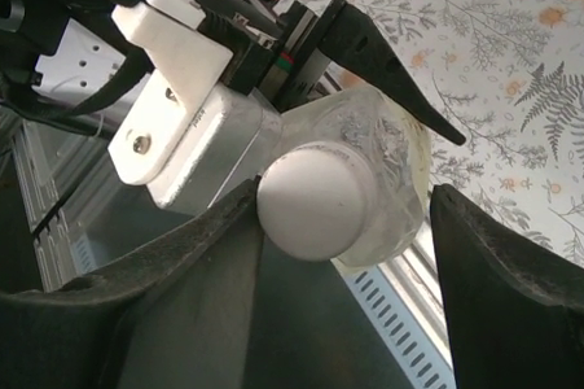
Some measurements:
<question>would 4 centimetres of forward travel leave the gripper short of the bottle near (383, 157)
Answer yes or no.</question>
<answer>no</answer>
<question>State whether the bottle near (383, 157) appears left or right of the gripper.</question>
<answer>right</answer>
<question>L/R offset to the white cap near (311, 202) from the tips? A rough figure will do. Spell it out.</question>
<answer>one centimetre to the left</answer>
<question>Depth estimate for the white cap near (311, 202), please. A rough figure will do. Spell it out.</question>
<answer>thirteen centimetres</answer>
